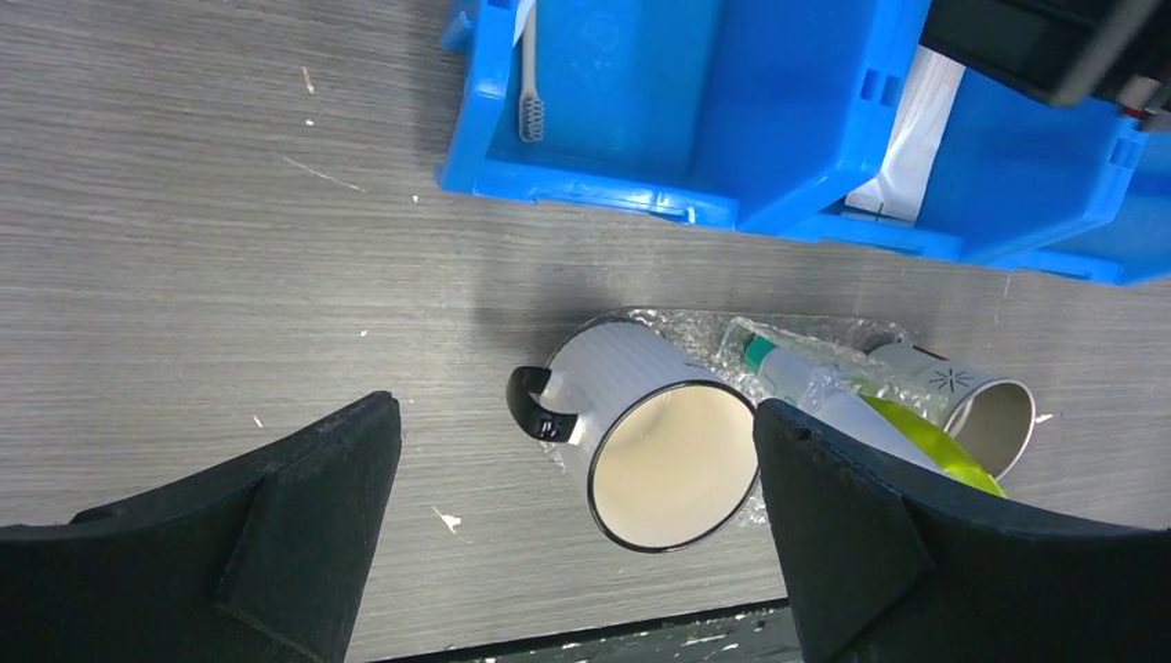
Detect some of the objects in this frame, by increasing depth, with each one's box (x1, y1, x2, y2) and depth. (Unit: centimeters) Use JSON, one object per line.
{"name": "blue plastic bin", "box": [436, 0, 929, 233], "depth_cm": 27.9}
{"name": "white toothbrush", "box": [518, 3, 544, 142], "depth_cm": 27.9}
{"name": "green plastic object", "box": [860, 395, 1005, 497], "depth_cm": 28.3}
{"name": "blue plastic bin", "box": [777, 70, 1146, 265], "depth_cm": 31.3}
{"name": "white enamel mug", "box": [507, 322, 758, 552], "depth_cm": 34.4}
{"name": "green plastic object", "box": [743, 336, 776, 373], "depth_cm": 36.2}
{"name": "clear plastic packaging", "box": [583, 307, 938, 526], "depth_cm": 37.3}
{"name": "blue plastic bin", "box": [997, 133, 1171, 285], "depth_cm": 38.5}
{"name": "white enamel mug", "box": [870, 344, 1036, 479], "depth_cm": 38.6}

